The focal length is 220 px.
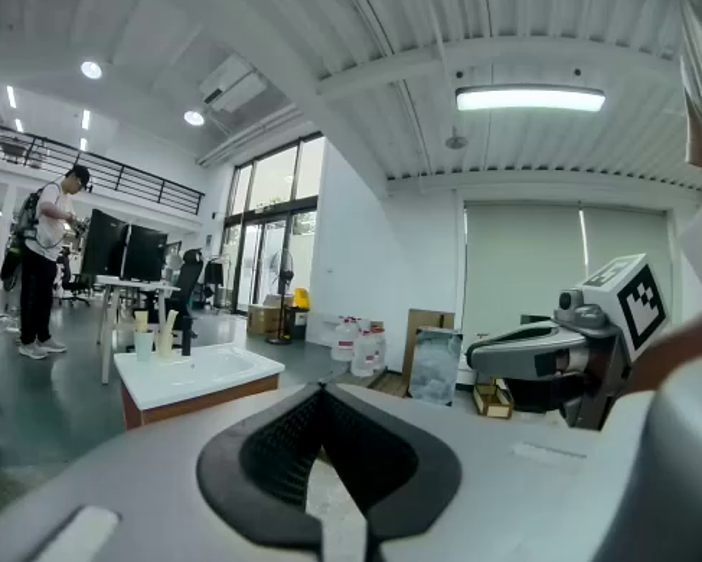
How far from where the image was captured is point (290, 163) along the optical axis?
470.7 centimetres

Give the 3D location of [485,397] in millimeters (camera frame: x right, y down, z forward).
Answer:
(1483, 1235, 2065)

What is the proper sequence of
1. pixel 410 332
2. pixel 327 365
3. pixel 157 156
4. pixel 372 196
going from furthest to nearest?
pixel 157 156
pixel 372 196
pixel 410 332
pixel 327 365

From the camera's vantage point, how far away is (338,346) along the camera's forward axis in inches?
100.34

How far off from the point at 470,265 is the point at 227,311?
5185 millimetres

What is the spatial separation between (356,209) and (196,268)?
8.328ft

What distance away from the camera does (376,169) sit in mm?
2721

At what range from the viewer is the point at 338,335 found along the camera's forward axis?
260.2cm

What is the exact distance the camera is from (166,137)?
4.208 meters

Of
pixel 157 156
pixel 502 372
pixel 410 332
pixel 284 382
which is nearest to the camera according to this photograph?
pixel 502 372

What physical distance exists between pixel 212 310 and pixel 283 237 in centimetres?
267.1

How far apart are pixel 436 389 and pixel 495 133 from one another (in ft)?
9.011

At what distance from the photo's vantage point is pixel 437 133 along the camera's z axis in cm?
202.1

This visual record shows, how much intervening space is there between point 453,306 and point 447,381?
0.972 m

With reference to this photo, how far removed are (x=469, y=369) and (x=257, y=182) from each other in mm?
6074

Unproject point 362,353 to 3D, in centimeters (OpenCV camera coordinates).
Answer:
(14.0, 81.6, 239.2)

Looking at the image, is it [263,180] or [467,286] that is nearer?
[467,286]

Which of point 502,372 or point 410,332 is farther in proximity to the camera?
point 410,332

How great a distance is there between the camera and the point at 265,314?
3322 millimetres

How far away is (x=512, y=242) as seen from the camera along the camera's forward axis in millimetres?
2594

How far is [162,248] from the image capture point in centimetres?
147.5

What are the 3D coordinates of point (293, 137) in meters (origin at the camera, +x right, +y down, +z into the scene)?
(-1.334, -3.581, 4.717)

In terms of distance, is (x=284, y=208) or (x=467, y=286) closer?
(x=467, y=286)
